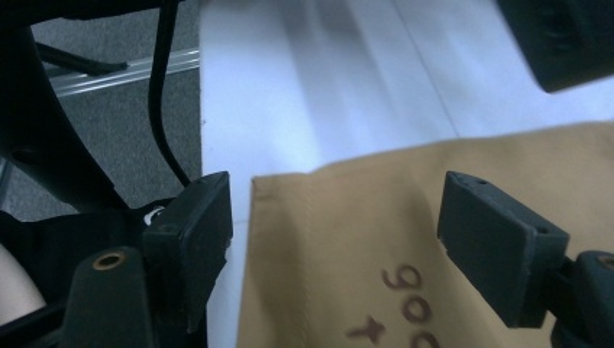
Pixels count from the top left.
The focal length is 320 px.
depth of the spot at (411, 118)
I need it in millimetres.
137mm
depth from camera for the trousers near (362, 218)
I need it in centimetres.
12cm
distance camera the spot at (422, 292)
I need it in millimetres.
103mm
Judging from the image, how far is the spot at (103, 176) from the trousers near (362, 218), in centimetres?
32cm
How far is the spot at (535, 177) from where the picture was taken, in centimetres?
12cm
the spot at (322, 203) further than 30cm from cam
no
